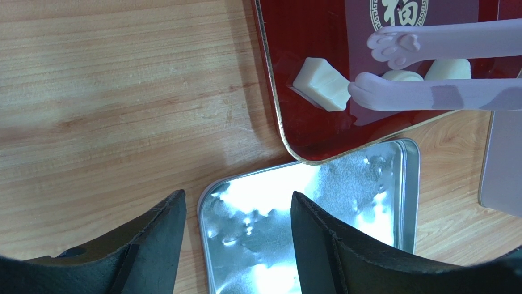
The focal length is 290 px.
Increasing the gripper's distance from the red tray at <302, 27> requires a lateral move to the left.
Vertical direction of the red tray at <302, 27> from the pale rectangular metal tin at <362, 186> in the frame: up
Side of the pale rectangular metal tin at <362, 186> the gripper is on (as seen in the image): left
